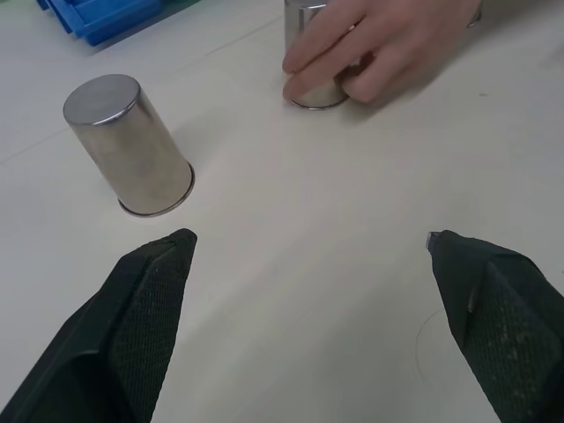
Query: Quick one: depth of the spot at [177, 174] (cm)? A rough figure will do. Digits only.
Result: 25
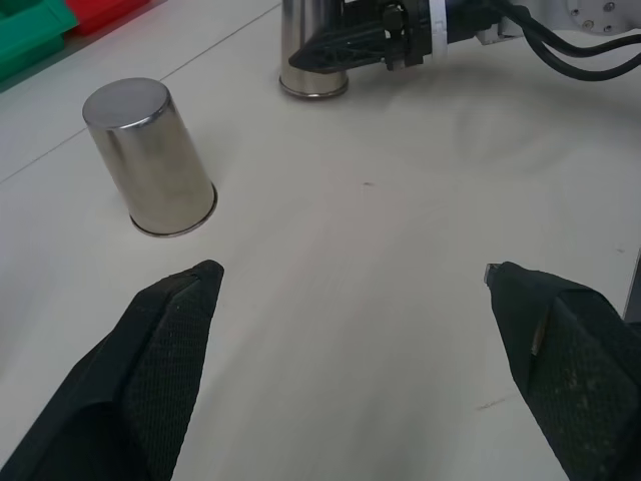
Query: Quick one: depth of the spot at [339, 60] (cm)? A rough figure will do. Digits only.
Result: 30
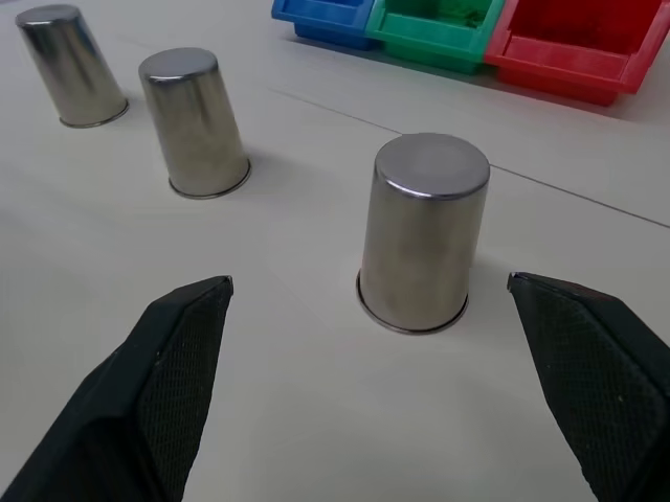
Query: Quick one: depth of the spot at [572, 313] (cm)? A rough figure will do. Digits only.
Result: 8
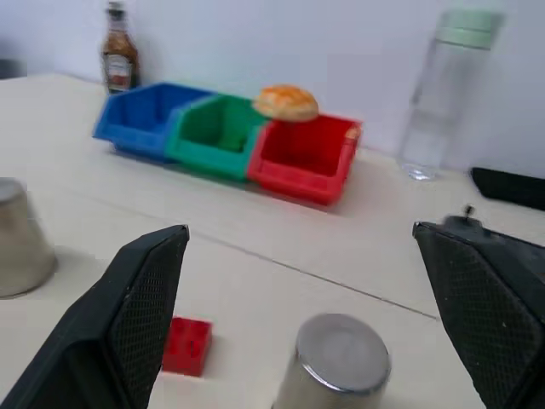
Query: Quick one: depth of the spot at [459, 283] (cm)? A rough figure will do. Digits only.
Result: 8
